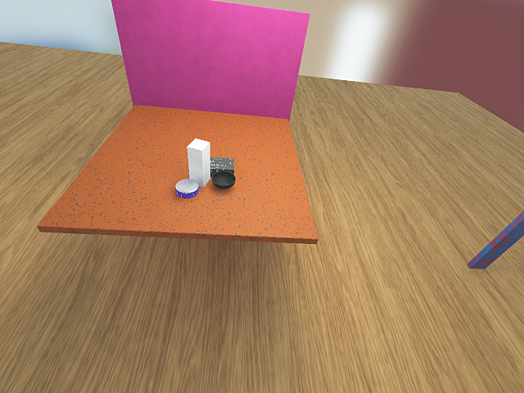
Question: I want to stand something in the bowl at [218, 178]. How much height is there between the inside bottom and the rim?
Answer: 3.7 cm

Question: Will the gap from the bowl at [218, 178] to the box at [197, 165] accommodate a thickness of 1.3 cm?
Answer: yes

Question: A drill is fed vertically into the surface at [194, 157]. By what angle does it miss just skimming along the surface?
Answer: 0°

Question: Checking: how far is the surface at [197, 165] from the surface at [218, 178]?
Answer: 12.3 cm

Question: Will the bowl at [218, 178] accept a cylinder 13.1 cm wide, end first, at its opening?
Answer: no

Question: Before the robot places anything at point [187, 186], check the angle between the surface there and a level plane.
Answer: 0°

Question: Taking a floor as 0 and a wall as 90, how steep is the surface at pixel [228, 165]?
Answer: 2°

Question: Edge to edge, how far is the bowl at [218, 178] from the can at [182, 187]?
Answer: 5.5 cm

